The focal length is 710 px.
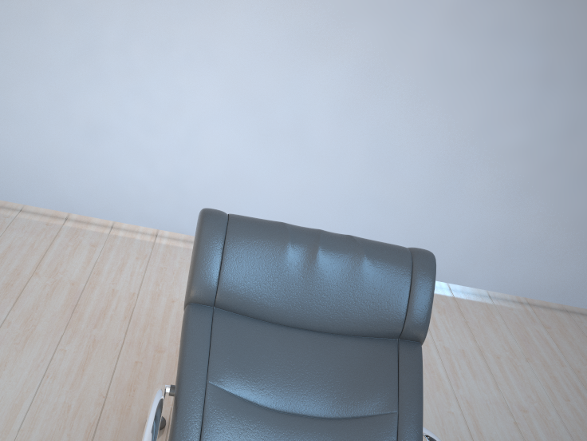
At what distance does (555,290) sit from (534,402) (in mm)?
1112

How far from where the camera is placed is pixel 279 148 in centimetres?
380

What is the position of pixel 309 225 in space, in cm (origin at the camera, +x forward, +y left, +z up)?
(399, -9, -3)

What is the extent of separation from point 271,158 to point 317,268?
1.82 meters

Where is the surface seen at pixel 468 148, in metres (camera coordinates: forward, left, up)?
(3.85, -0.95, 0.39)

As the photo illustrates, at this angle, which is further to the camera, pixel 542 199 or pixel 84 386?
pixel 542 199

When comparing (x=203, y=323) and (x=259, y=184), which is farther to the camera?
(x=259, y=184)

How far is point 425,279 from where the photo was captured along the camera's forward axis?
211 cm

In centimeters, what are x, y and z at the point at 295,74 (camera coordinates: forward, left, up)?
(364, -1, 75)

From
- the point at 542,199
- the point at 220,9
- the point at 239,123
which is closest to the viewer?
the point at 220,9

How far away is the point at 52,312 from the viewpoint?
3091 mm

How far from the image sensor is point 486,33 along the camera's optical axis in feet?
11.8

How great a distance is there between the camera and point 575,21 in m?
3.60

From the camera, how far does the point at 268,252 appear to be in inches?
81.1

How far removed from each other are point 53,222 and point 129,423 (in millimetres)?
1630

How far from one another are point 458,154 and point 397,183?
0.36 m

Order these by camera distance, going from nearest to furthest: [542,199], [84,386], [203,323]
[203,323] < [84,386] < [542,199]

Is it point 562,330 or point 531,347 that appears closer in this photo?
point 531,347

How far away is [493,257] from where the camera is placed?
163 inches

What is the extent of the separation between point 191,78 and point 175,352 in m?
1.42

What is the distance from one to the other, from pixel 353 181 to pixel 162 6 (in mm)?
1353

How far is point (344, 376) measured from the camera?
2.01 meters

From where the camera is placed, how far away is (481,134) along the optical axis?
382 centimetres
